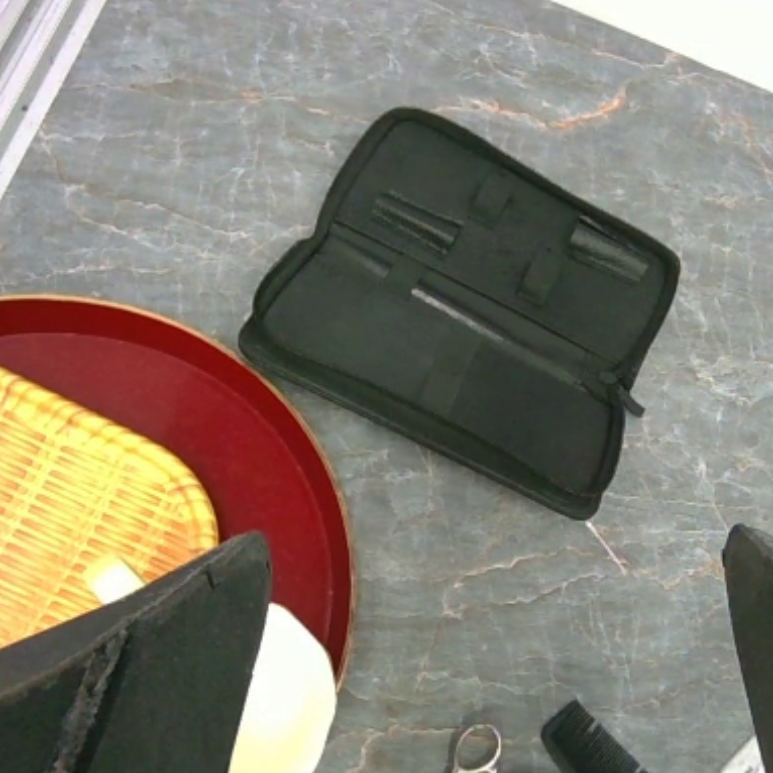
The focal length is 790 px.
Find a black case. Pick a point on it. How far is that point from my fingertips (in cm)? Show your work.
Where the fingertips would meet: at (497, 551), depth: about 14.9 cm
Black case: at (465, 303), depth: about 48.6 cm
Ahead = object depth - fingertip depth = 48.6 - 14.9 = 33.7 cm
Right of the fingertips: about -2.3 cm
Down from the fingertips: about -11.0 cm
Straight-line distance = sqrt(ahead^2 + right^2 + down^2) = sqrt(33.7^2 + (-2.3)^2 + (-11.0)^2) = 35.5 cm
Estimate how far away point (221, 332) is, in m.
0.45
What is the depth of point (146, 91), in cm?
48.1
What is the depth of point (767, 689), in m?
0.13
